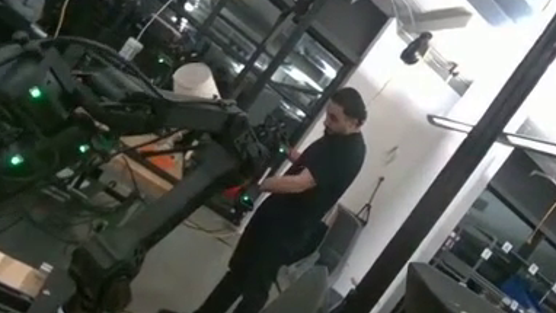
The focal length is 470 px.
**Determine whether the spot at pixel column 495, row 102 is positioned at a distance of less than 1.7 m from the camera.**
Yes.

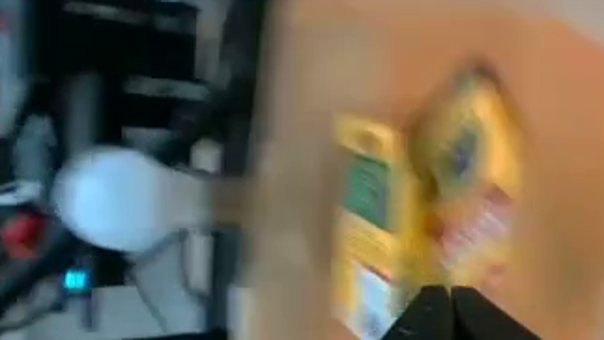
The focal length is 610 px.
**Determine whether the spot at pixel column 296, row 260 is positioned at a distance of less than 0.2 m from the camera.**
No.

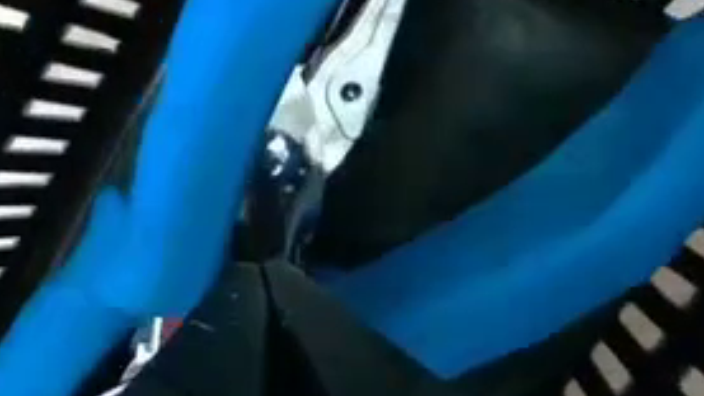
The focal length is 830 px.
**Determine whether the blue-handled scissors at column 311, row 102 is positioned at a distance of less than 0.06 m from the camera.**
No.

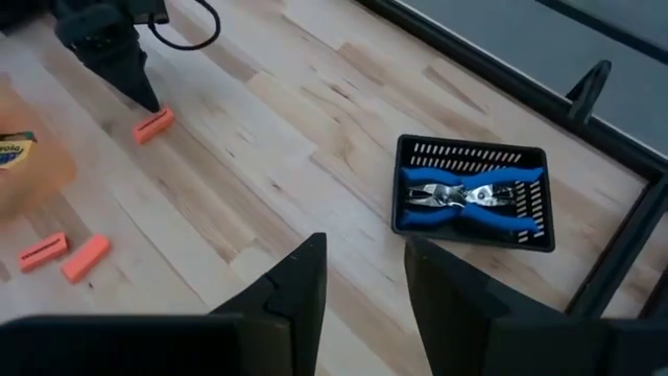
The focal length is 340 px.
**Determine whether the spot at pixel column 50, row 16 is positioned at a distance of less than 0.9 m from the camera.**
Yes.

